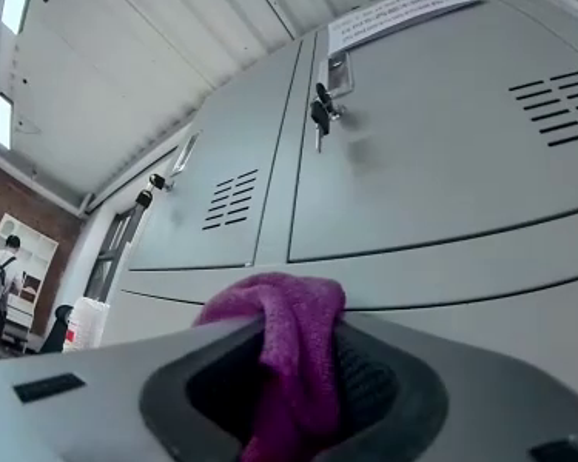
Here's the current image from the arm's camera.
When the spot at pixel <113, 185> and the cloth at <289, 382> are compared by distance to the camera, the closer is the cloth at <289, 382>.
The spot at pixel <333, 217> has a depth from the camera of 15.2 cm.
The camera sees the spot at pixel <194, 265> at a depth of 21.9 cm.
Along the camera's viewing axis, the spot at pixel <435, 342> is 6.9 cm out.
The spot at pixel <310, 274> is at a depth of 14.5 cm.
